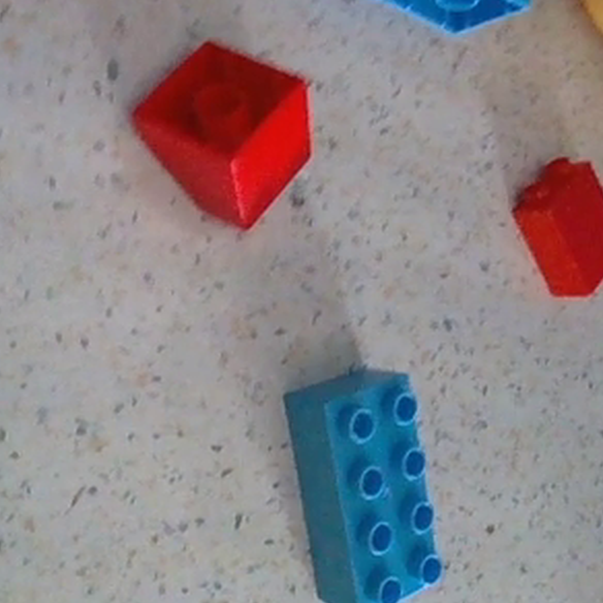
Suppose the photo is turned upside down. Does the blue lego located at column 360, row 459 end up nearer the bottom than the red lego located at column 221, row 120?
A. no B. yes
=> A
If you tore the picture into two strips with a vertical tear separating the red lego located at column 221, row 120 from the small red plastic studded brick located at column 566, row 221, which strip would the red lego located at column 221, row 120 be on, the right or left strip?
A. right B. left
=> B
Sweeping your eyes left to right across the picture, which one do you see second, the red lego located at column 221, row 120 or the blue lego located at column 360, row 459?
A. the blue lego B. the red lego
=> A
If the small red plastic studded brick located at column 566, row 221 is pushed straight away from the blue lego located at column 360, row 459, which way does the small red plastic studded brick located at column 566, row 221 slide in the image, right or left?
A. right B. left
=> A
